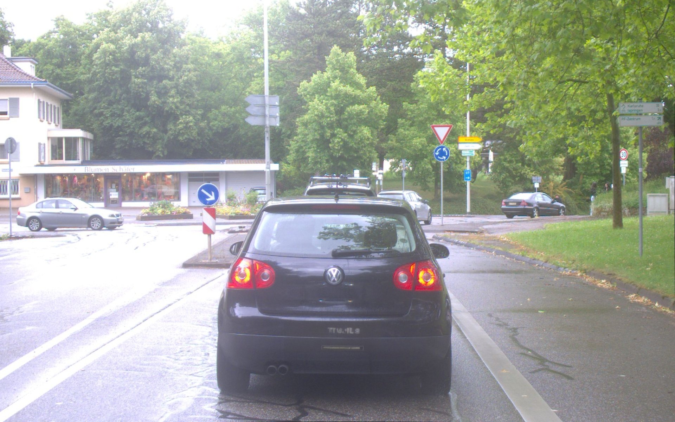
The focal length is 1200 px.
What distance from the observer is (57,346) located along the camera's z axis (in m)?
11.5

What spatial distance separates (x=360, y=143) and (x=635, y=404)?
6985 centimetres

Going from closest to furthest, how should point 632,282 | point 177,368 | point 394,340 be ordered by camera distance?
point 394,340 < point 177,368 < point 632,282

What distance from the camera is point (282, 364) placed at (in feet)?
26.9

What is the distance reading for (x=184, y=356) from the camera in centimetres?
1102

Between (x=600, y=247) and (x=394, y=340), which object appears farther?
(x=600, y=247)

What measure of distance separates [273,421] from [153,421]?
79 centimetres

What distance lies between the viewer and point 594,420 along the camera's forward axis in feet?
27.2

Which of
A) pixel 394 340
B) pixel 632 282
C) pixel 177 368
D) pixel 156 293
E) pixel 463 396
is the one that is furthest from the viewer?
pixel 632 282

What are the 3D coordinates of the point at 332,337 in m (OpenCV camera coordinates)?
(-0.02, 0.88, 8.16)

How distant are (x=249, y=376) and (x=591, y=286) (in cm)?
1260

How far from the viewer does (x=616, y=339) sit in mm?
12788

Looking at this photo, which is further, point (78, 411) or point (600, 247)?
point (600, 247)

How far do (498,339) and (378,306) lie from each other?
4.51 metres

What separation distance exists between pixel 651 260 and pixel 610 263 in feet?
2.39

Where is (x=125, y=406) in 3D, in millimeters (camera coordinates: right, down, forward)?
(-1480, 1402, 8509)

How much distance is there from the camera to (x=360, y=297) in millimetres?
8244

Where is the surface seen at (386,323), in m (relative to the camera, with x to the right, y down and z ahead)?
(0.35, 0.79, 8.23)

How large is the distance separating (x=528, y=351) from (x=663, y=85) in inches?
672

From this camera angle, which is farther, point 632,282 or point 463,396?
point 632,282

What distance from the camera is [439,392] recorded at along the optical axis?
8.47 metres

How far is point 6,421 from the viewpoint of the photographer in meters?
8.02

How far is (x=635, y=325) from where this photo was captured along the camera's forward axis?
14196 mm
